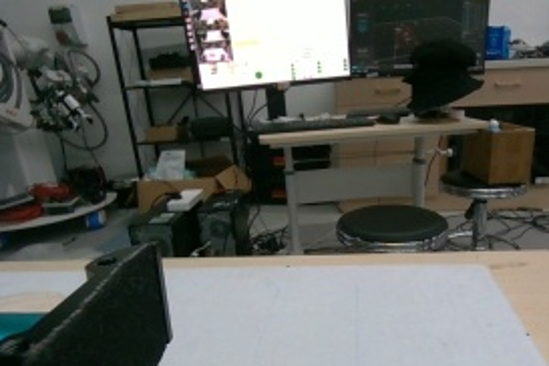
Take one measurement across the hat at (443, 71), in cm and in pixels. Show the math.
Actual size ≈ 24.5 cm
Opposite edges: (403, 81), (473, 65)
Size in pixels = √((473 − 403)² + (81 − 65)²) = 72 px
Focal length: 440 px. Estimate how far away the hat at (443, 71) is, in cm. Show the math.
Distance from the camera = focal length × actual size / size in pixels = 440 × 24.5 / 72 = 149.7 cm
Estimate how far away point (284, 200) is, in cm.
300.7
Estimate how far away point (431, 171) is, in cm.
253.0
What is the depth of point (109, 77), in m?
3.142
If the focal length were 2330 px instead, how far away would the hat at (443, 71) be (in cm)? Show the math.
Distance from the camera = focal length × actual size / size in pixels = 2330 × 24.5 / 72 = 792.8 cm
